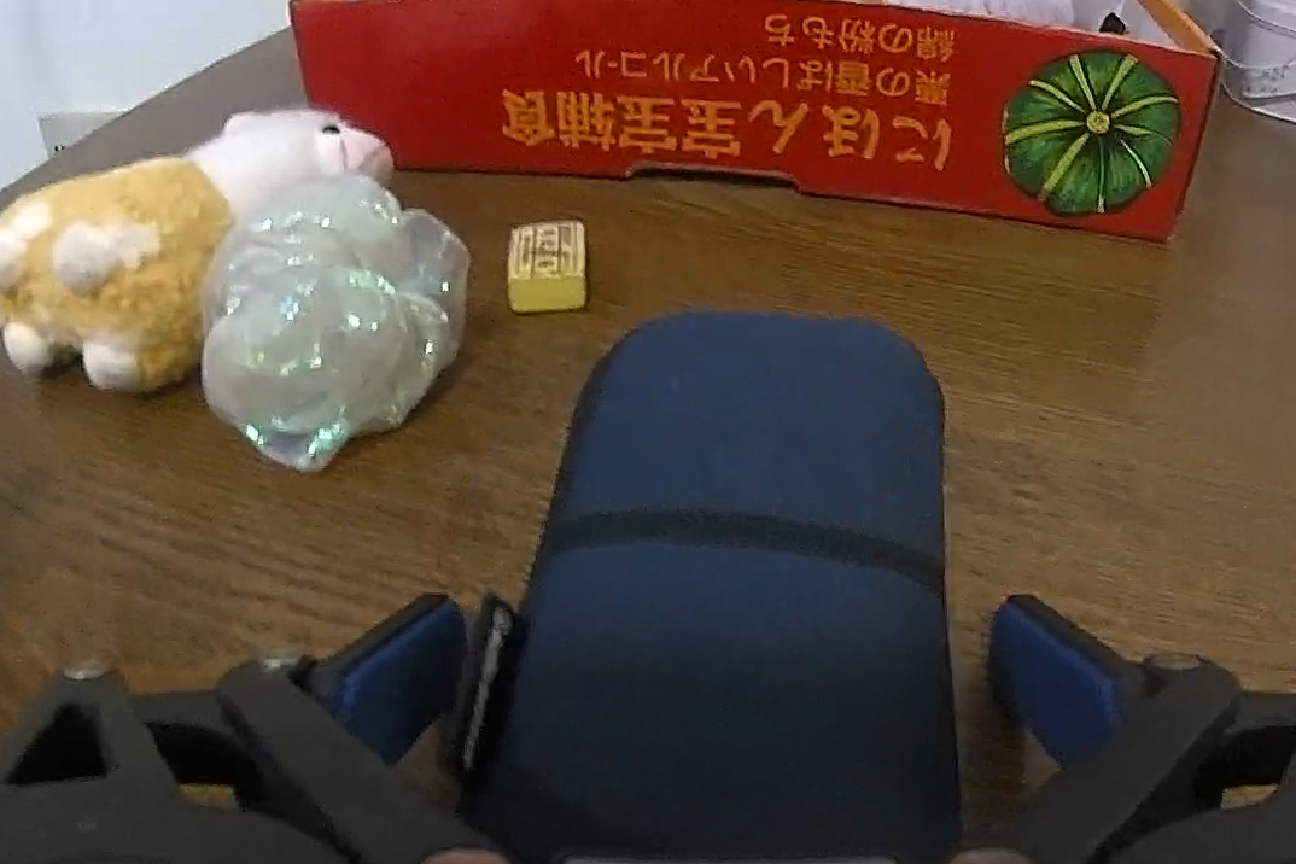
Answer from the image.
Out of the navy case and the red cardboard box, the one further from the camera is the red cardboard box.
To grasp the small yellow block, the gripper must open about 0.9 in.
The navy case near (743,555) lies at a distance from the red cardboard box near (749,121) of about 7.7 in.
